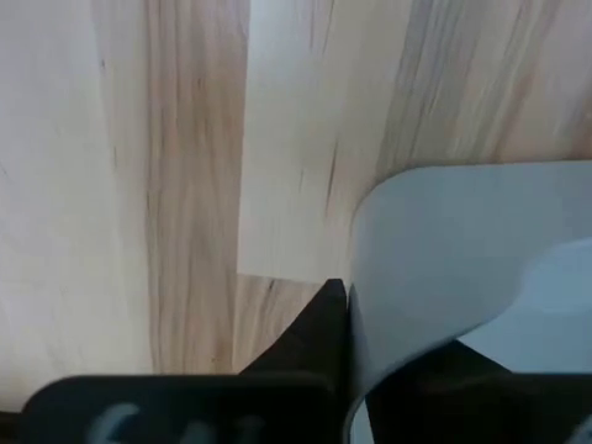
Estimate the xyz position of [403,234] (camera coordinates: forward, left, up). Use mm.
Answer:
(107, -29, -3)

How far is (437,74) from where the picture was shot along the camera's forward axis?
4.70 inches

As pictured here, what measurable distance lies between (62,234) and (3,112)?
47 mm

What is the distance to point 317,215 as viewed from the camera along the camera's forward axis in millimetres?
144

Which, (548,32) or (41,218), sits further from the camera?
(41,218)

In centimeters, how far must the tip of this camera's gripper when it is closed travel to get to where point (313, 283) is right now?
4.9

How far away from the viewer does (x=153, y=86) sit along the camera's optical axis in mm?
129

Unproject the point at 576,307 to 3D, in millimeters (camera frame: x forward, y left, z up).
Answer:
(150, -110, -33)

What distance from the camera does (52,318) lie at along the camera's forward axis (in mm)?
178

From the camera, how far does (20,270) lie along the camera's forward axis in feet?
0.549

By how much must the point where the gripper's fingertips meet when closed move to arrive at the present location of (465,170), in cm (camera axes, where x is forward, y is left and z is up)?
(1.2, -3.8, 3.6)

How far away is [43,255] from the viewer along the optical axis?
16.3 centimetres

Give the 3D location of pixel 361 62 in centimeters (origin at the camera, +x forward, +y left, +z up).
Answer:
(12.0, -2.0, 4.8)

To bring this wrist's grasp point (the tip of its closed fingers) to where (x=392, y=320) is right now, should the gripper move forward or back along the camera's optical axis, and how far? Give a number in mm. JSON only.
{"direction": "back", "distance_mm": 32}

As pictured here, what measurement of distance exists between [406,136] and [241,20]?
0.202ft

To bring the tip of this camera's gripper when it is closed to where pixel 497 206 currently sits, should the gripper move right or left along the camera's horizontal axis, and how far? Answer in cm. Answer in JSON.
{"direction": "right", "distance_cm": 4.2}

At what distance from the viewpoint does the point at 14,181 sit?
0.488 ft

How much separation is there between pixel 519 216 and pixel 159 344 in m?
0.153

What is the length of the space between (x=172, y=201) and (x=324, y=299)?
8.0 cm

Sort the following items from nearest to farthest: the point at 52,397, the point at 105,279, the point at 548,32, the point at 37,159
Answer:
the point at 52,397
the point at 548,32
the point at 37,159
the point at 105,279

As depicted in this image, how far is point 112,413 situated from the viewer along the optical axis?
1.45 inches

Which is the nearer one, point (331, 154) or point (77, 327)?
point (331, 154)

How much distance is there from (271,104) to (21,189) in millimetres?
100

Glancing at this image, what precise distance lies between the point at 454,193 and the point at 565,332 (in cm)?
8.8

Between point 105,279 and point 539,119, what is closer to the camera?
point 539,119

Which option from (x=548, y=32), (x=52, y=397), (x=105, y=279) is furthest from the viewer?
(x=105, y=279)

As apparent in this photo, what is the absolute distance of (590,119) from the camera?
0.397 feet
